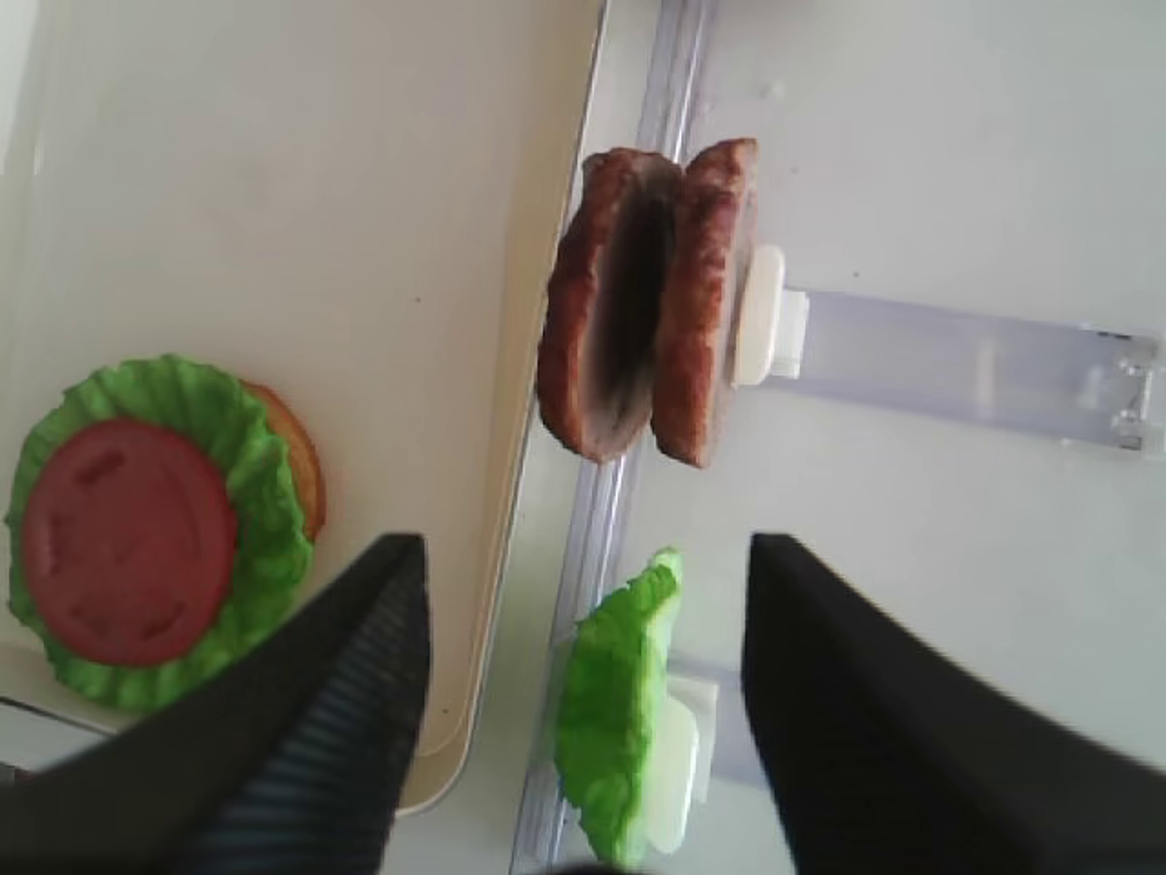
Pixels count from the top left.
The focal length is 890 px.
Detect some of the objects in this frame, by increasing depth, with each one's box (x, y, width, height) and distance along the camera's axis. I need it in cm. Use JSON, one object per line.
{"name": "brown meat patty", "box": [652, 139, 106, 328], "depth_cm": 20.3}
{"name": "white plastic holder", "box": [645, 674, 73, 181], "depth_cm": 21.8}
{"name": "brown meat patty", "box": [536, 149, 147, 314], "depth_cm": 22.2}
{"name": "white plastic holder", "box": [731, 244, 78, 142], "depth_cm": 23.3}
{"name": "clear plastic rail", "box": [763, 292, 401, 164], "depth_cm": 27.1}
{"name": "green lettuce leaf", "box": [556, 549, 125, 319], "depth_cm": 28.1}
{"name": "red tomato slice", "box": [22, 419, 215, 248], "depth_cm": 30.1}
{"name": "green lettuce leaf", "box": [5, 355, 308, 356], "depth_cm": 30.7}
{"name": "beige tray", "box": [0, 0, 599, 808], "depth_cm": 32.1}

